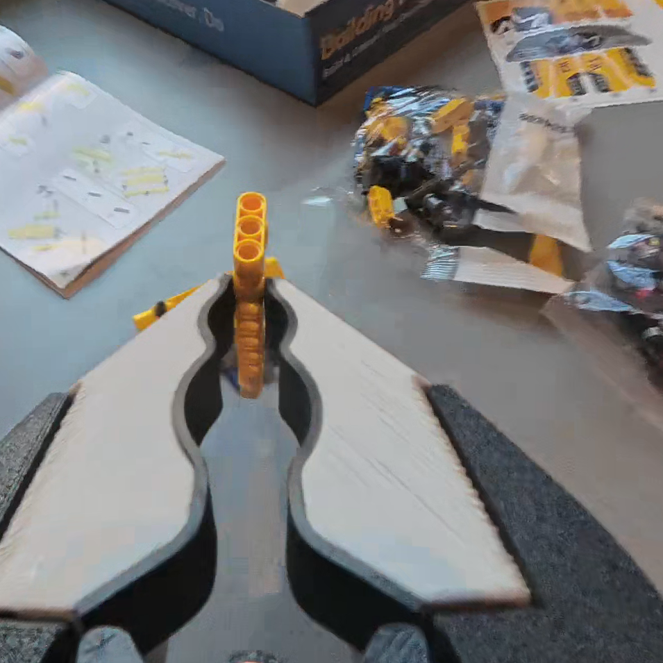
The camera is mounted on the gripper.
Operator: If I'm looking through this camera, how far away is the spot at pixel (229,289)? I need it in mm.
Robot: About 129 millimeters.
Operator: If I'm looking through this camera, how far away is the spot at pixel (105,336)? I need it in mm.
Robot: About 262 millimeters.
Operator: If I'm looking through this camera, how far away is the holed yellow plastic beam near (250,250)? I need it in mm.
Robot: About 131 millimeters.
Operator: If I'm looking through this camera, how far away is the spot at pixel (408,530)? I need it in mm.
Robot: About 74 millimeters.
Operator: If I'm looking through this camera, how far away is the spot at pixel (450,433)? I need it in mm.
Robot: About 91 millimeters.
Operator: If I'm looking through this camera, how far away is the spot at pixel (620,159)? I need it in mm.
Robot: About 310 millimeters.
